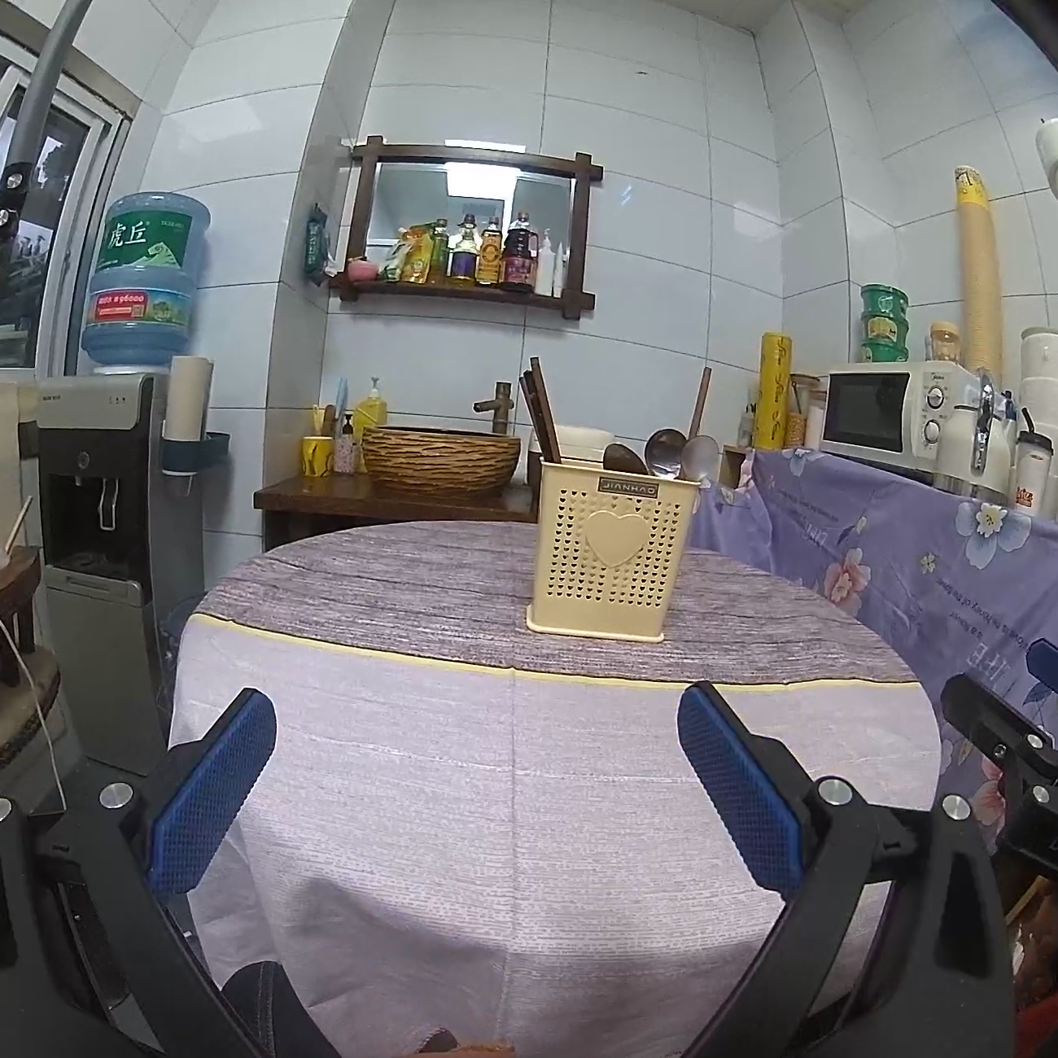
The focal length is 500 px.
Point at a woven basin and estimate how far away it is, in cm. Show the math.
Pixel: (424, 461)
Opposite edges: (438, 492), (442, 429)
Size in pixels = √((442 − 438)² + (492 − 429)²) = 63 px
Actual size ≈ 13.8 cm
Depth = focal length × actual size ÷ size in pixels = 500 × 13.8 ÷ 63 = 109.5 cm
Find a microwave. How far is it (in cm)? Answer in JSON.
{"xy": [885, 413], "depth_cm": 83.6}
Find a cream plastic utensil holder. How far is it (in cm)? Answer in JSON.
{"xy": [614, 534], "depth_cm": 42.4}
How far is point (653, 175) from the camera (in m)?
1.236
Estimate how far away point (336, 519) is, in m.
1.082
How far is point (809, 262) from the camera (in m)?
1.156
